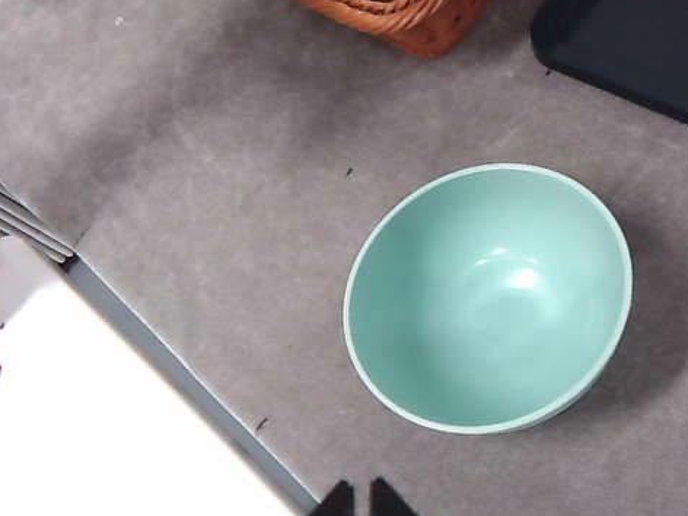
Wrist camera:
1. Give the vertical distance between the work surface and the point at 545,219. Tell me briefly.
Its height is 2.2cm.
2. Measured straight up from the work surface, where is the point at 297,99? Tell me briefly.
Its height is 0.0cm.
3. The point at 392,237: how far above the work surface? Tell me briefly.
Its height is 4.4cm.
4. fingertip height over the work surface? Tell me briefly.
The drop is 18.5cm.
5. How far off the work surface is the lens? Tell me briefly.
The camera is at 30.0cm.
